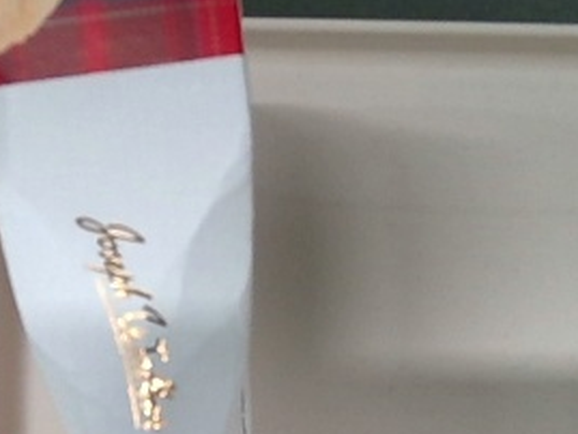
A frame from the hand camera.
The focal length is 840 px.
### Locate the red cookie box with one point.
<121, 252>

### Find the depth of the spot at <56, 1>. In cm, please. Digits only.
11.1

